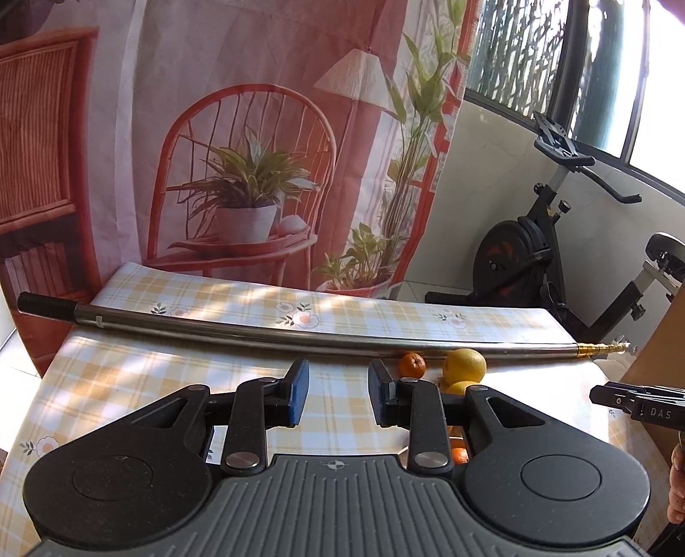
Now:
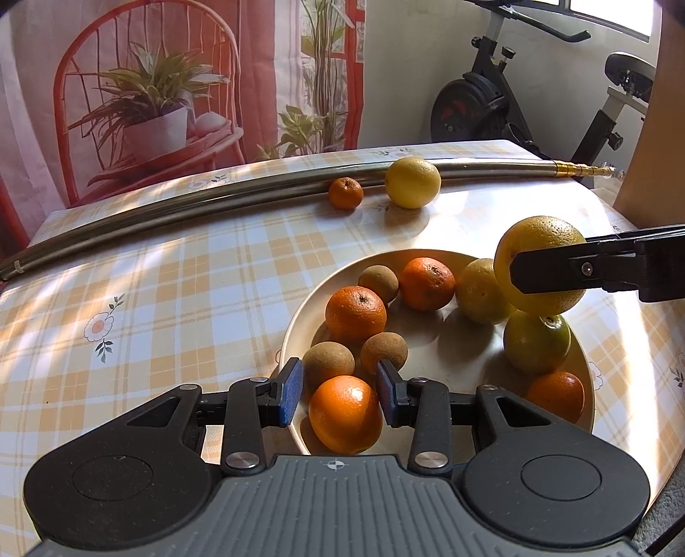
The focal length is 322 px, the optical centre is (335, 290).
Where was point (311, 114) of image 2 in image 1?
[378, 234]
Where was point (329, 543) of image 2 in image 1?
on the gripper
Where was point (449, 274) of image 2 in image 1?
hidden
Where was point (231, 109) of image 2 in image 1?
[313, 216]
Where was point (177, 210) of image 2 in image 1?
[273, 342]
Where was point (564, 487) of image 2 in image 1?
on the gripper
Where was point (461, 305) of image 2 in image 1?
hidden
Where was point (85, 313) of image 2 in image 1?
hidden
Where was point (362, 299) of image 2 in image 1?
hidden
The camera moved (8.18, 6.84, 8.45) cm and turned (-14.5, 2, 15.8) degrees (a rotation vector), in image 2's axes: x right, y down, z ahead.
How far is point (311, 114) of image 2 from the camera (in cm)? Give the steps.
Same point in image 1: (378, 234)
Lens distortion: too large to triangulate
Depth by eye ≈ 79.9 cm
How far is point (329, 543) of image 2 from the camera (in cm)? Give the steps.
Same point in image 1: it moves with the camera, so can't triangulate
Depth by eye ≈ 3.9 cm
